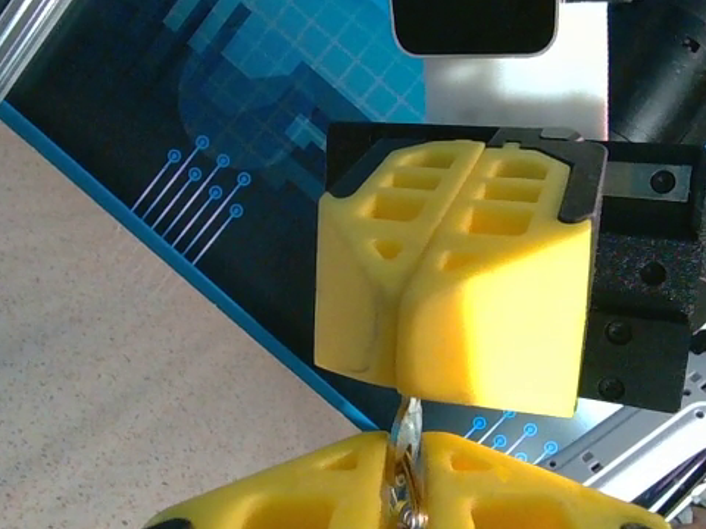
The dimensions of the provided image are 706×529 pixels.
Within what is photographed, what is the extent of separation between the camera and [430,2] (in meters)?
0.139

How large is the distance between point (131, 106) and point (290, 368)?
1.341 feet

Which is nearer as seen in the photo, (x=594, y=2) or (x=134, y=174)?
(x=594, y=2)

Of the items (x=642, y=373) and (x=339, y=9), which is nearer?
(x=642, y=373)

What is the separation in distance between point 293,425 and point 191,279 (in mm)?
253

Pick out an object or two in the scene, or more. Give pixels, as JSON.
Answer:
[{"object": "key", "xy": [406, 418]}]

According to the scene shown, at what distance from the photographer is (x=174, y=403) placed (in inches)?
20.54

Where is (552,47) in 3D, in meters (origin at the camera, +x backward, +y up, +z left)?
(-0.143, 0.056, -0.052)

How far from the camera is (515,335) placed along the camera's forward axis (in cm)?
8.8

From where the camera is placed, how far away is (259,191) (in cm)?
76.7

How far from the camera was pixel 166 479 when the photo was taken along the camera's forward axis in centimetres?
44.3

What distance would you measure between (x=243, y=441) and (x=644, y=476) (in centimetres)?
34.4

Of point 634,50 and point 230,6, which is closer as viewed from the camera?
point 634,50

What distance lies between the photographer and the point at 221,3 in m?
0.741

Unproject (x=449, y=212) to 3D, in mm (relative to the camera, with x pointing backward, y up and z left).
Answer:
(-102, 9, -17)

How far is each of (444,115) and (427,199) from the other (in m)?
0.066

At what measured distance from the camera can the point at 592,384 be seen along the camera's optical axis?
5.69 inches

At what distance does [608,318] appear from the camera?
14.1 centimetres
